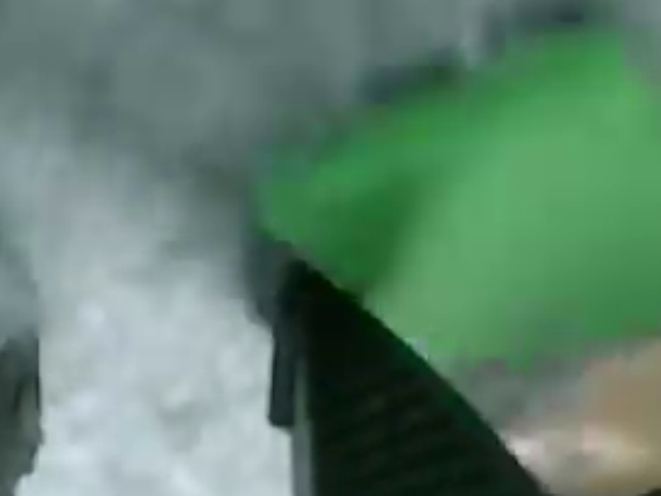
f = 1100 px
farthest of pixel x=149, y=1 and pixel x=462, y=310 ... Pixel x=462, y=310
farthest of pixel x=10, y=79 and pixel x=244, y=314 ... Pixel x=244, y=314
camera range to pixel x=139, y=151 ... 114 mm
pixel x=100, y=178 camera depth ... 115 mm
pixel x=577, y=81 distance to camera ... 116 mm
